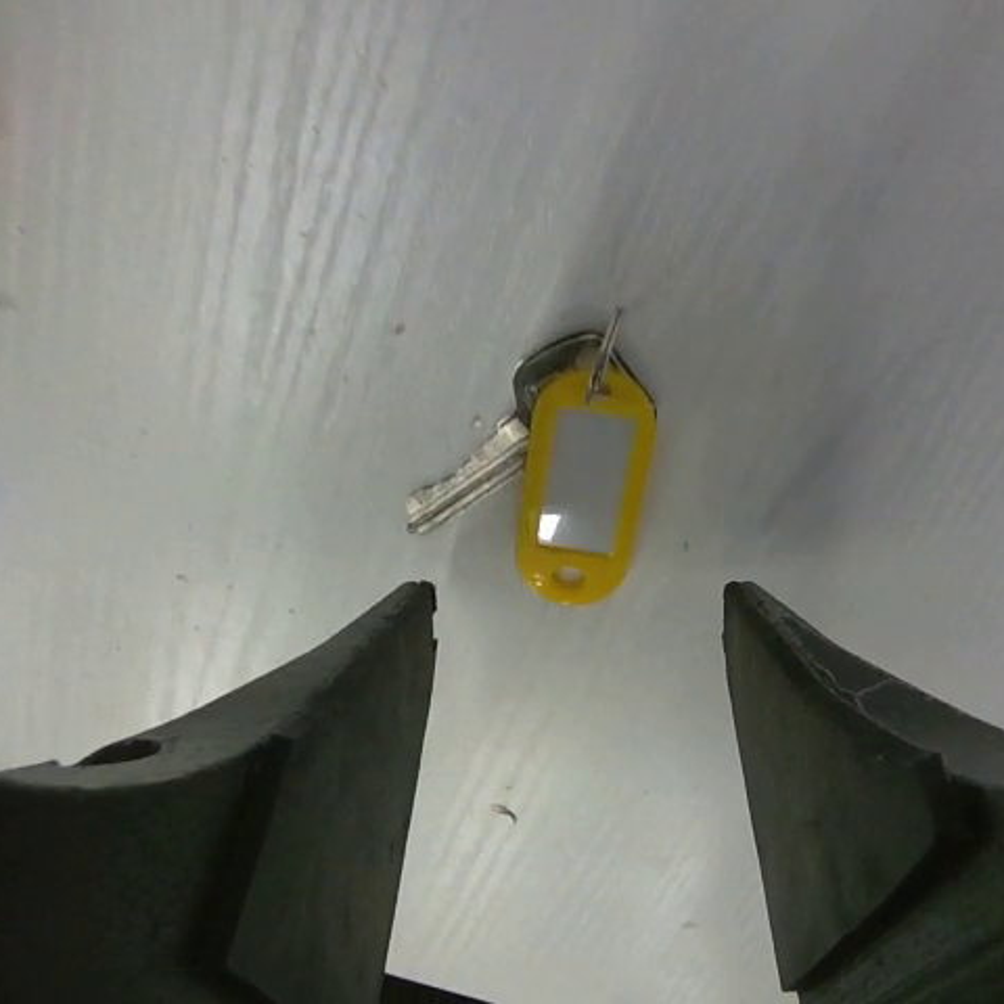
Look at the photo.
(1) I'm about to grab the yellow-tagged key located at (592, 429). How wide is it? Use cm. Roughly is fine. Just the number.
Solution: 2
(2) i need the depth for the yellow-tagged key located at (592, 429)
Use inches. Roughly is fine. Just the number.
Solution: 6
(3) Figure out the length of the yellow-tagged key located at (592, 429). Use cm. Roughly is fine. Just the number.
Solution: 5
